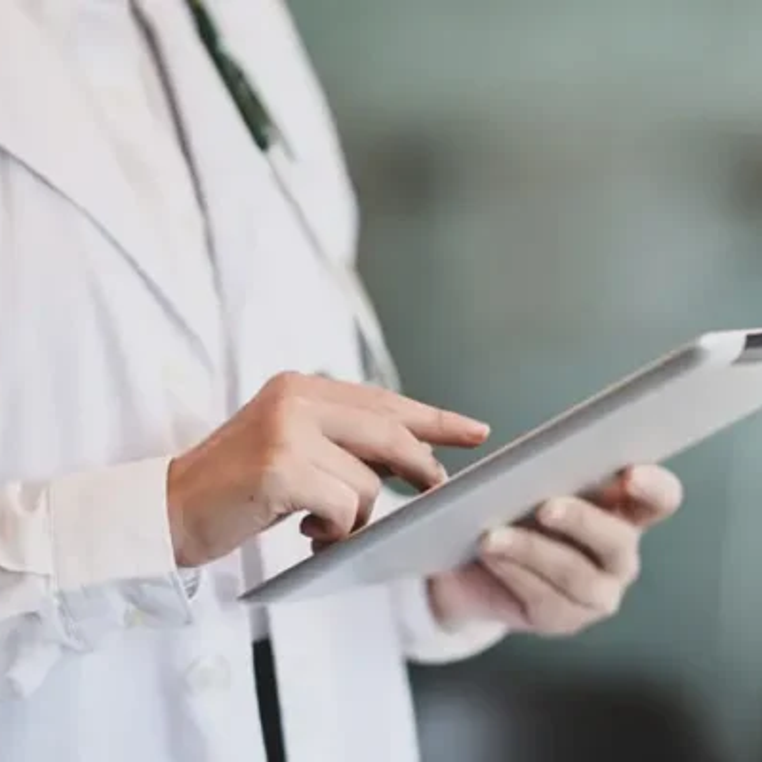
[request] How much is the width of the lab coat cuff at (117,551)?
[A] 132 mm [B] 32 mm [C] 65 mm
[reply] C
[request] From the camera, how far is the lab coat cuff at (117,551)?
[A] 1365 mm [B] 2356 mm [C] 4064 mm [D] 791 mm
[reply] D
[request] Tell me how far into the scene the tablet at (580,450) sits, measured from the camera.
[A] 345 mm [B] 749 mm [C] 73 mm [D] 158 mm
[reply] B
